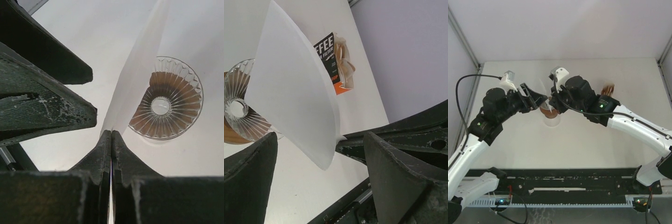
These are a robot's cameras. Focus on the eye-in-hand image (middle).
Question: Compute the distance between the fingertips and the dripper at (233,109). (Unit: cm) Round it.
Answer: It measures 17 cm.

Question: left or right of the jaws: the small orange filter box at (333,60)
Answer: From what I can see, right.

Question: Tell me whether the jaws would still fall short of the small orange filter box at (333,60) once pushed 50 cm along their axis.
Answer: No.

